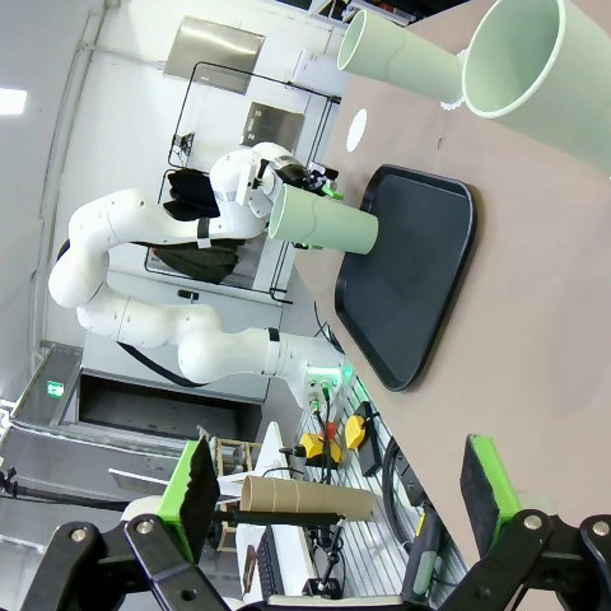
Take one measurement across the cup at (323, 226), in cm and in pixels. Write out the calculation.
Actual size: about 7.4 cm
Edge pixels: (318, 245), (331, 199)
Apparent size = sqrt((331 - 318)^2 + (245 - 199)^2) = 48 px
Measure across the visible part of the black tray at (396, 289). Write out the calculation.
Actual size: about 26.5 cm
Edge pixels: (372, 365), (432, 176)
Apparent size = sqrt((432 - 372)^2 + (365 - 176)^2) = 198 px
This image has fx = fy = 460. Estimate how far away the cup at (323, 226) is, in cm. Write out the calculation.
Distance from the camera = focal length * actual size / apparent size = 460 * 7.4 / 48 = 70.9 cm
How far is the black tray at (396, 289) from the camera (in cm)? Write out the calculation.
Distance from the camera = focal length * actual size / apparent size = 460 * 26.5 / 198 = 61.6 cm
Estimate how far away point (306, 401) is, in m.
1.107
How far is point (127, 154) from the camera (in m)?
3.775
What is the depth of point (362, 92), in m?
0.923
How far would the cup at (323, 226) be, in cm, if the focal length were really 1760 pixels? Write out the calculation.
Distance from the camera = focal length * actual size / apparent size = 1760 * 7.4 / 48 = 271.3 cm
